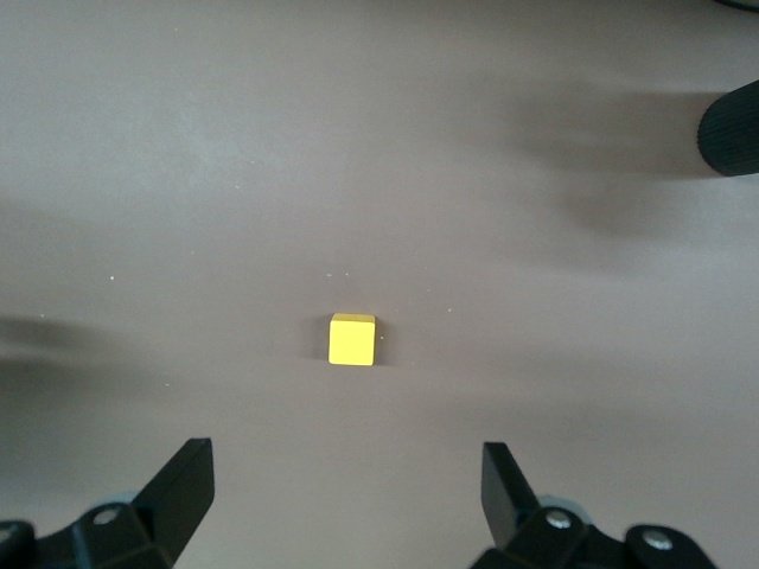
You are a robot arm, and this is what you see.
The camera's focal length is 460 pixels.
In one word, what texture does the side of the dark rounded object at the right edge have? Ridged
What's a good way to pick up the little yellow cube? Pinch two opposite sides gently
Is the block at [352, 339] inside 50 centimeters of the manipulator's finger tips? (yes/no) yes
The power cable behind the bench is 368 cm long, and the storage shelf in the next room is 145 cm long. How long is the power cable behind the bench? The power cable is 368 cm long.
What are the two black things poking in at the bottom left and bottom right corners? They are the fingers of a gripper.
